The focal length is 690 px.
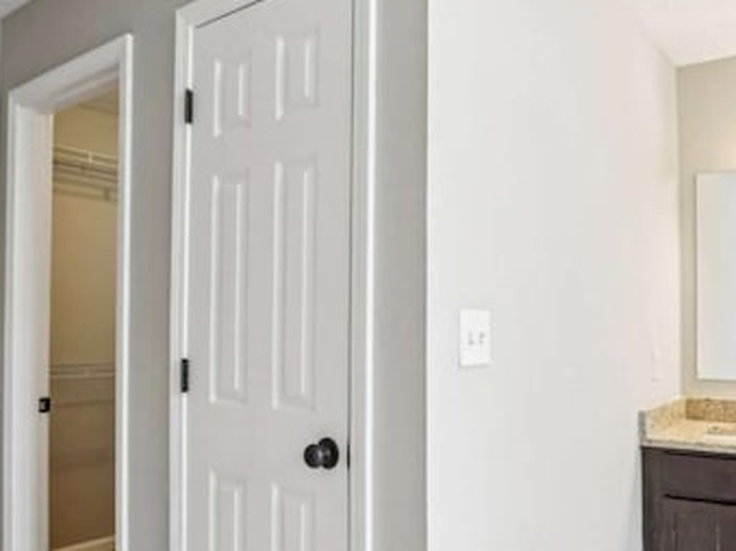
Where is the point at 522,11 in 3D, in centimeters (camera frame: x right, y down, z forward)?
(42, -70, 188)

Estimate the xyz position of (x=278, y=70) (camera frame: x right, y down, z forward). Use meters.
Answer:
(-0.21, -0.52, 1.86)

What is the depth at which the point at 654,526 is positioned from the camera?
2.48 m

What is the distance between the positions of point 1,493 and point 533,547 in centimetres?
212

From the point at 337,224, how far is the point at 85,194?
2700mm

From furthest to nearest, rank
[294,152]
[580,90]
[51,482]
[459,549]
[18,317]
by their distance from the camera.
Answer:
[51,482] → [18,317] → [580,90] → [294,152] → [459,549]

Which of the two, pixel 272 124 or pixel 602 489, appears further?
pixel 602 489

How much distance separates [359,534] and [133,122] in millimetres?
1520

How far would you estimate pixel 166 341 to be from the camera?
7.15 feet

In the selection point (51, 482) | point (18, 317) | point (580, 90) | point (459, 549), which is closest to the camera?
point (459, 549)

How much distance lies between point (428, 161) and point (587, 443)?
3.76ft

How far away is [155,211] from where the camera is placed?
7.40 ft

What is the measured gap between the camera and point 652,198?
9.03ft

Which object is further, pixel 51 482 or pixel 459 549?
pixel 51 482

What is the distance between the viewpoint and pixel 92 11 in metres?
2.61

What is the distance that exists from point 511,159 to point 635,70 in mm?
1180

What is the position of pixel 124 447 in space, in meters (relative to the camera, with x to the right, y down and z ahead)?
(-0.76, 0.56, 2.28)

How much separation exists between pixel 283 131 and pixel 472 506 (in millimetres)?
1046

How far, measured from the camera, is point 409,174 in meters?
1.54

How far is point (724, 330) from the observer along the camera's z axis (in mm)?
2867

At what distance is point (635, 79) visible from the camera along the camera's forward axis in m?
2.64

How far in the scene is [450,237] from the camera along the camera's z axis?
5.10 ft

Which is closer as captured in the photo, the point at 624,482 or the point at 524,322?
the point at 524,322
